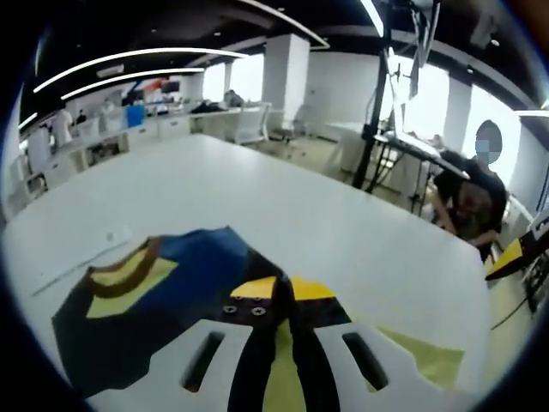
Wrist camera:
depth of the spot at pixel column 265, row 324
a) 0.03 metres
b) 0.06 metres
b
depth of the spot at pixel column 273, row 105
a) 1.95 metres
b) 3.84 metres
b
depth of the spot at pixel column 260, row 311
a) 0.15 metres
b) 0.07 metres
b
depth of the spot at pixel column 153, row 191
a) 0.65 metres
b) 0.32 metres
b
